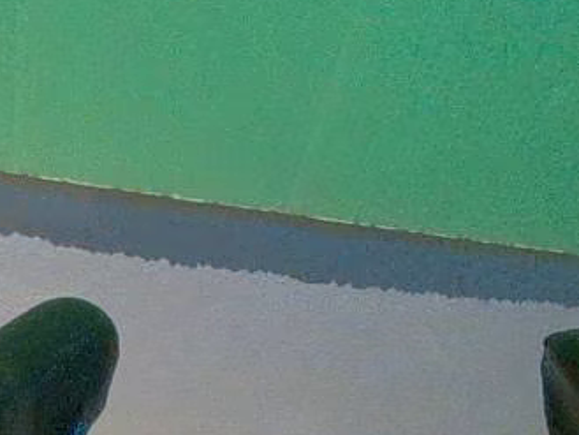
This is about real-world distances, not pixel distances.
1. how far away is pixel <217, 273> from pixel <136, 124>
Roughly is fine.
Approx. 6 centimeters
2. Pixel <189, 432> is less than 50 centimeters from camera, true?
Yep
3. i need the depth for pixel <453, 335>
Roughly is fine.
Approx. 27 centimeters
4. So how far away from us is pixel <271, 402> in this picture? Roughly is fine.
Approx. 28 centimeters
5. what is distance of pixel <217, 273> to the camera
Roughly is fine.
Approx. 23 centimeters
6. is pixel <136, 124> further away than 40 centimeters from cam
Nope
